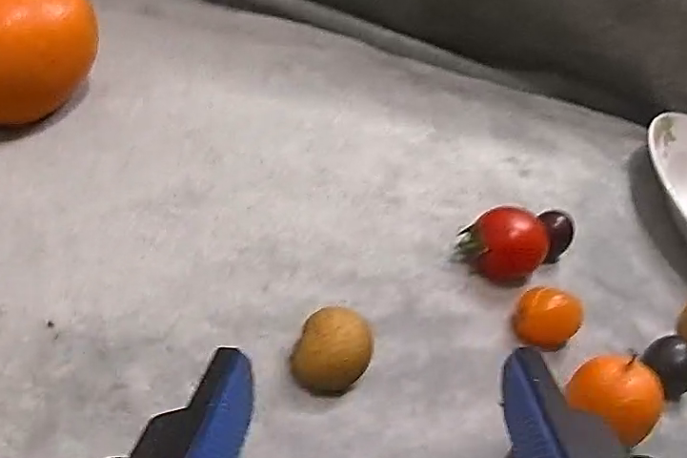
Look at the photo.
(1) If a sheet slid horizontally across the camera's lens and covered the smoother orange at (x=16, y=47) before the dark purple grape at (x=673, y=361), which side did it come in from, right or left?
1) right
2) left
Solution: 2)
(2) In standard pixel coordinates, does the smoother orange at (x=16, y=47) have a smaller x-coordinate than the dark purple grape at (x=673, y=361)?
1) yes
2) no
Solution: 1)
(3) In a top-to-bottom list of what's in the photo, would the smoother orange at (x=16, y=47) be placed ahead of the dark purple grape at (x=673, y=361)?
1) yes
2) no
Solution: 1)
